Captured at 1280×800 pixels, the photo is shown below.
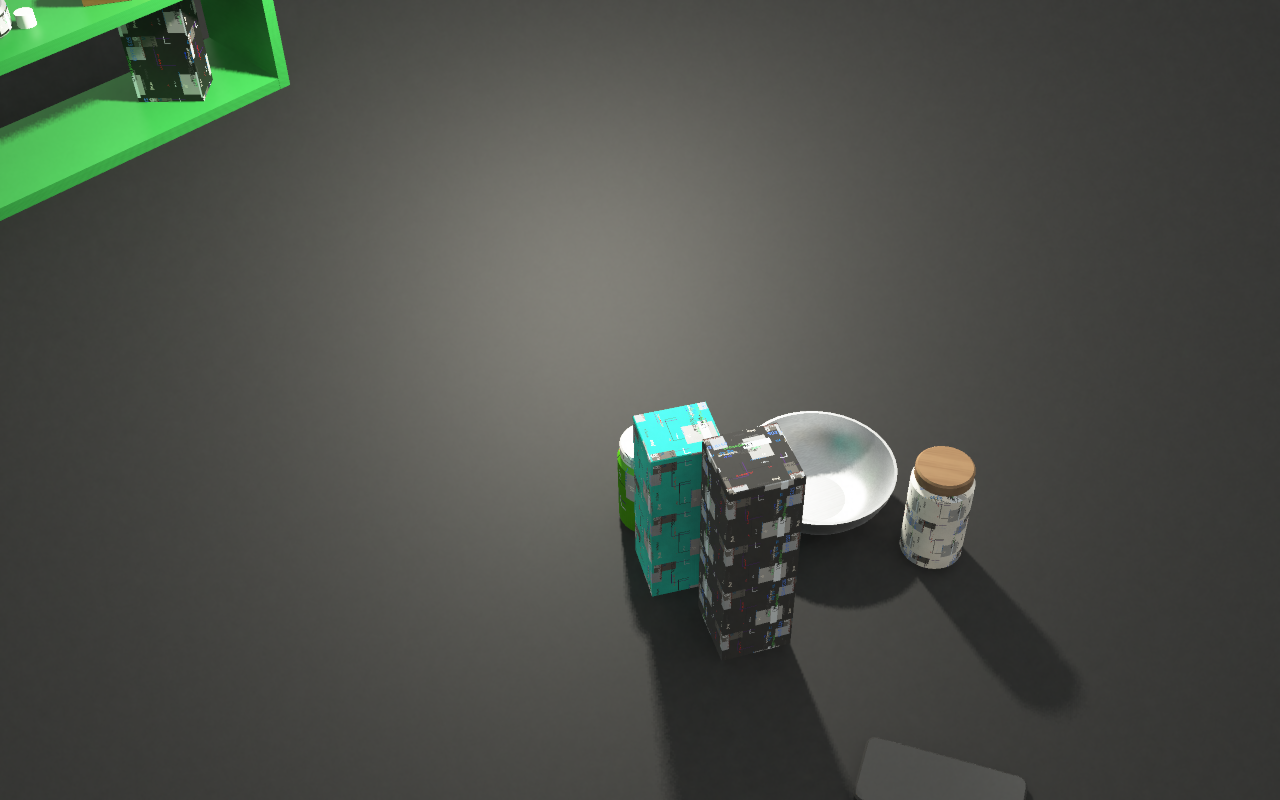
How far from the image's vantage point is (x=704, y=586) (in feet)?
4.51

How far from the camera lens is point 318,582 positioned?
144.8 cm

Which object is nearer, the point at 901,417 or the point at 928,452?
the point at 928,452

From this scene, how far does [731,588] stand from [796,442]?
296mm

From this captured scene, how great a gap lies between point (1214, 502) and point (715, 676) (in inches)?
22.64

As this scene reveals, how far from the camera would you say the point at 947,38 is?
2222mm

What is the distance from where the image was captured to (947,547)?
142.3cm

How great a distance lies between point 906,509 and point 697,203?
2.098 feet

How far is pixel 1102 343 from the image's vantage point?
1.70 meters

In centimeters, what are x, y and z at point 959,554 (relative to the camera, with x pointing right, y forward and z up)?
(32.2, 144.9, -15.6)

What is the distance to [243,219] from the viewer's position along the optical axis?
1.90 m

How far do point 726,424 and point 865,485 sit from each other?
0.583ft

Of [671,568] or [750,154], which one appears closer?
[671,568]

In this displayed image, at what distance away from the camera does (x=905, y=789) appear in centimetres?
125.9

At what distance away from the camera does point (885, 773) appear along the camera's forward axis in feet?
4.17

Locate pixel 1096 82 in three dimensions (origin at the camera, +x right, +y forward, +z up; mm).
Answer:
(674, 2123, 468)

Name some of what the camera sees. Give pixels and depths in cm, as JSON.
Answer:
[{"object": "bowl", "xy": [839, 469], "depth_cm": 154.3}]

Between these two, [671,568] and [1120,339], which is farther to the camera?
[1120,339]
